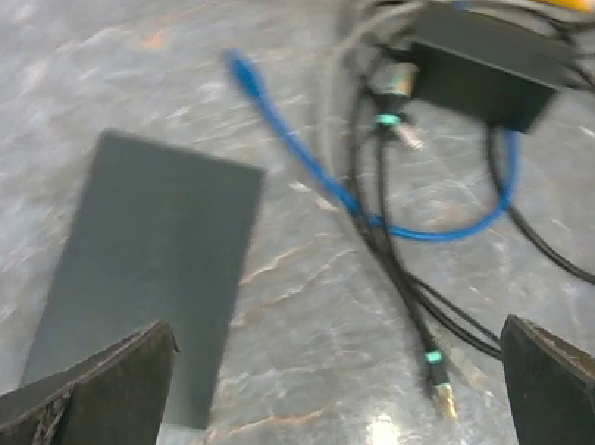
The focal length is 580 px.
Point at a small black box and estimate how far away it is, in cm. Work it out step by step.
Location: (492, 69)
Edge pixels: (412, 44), (554, 91)
Span in pixels = √((554 − 412)² + (91 − 44)²) = 150 px
Actual span ≈ 9.6 cm
Distance from the camera = focal length × actual span / span in pixels = 580 × 9.6 / 150 = 37.1 cm
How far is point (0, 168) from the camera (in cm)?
34.4
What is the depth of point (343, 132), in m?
0.401
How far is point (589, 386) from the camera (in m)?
0.098
